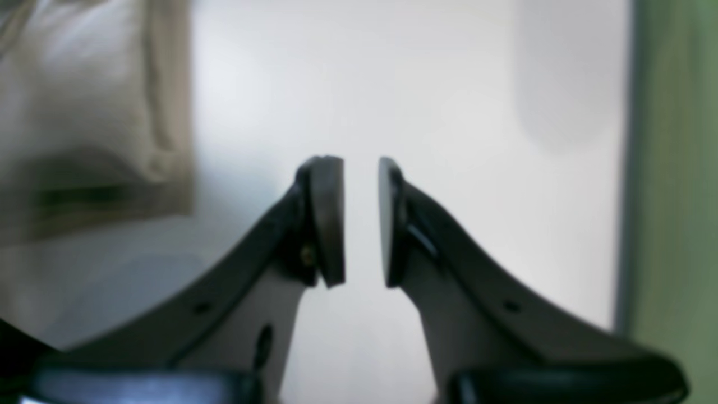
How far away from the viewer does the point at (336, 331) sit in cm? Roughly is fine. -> 20
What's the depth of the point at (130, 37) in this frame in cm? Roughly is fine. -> 23
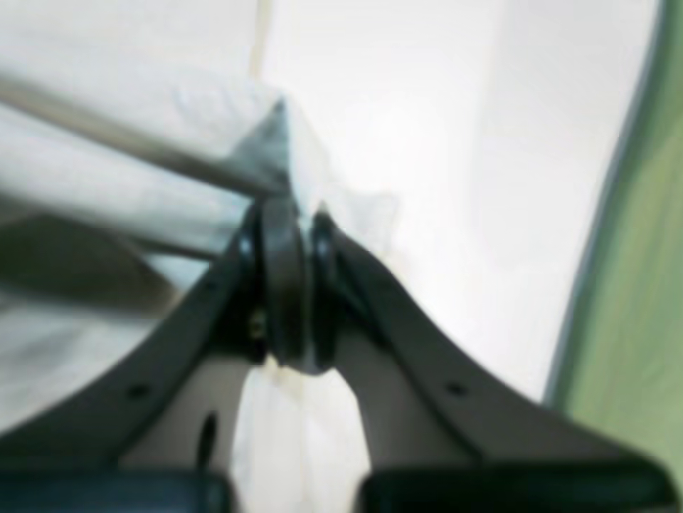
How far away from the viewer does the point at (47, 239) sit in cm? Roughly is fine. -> 13
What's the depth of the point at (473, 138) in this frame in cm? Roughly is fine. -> 21
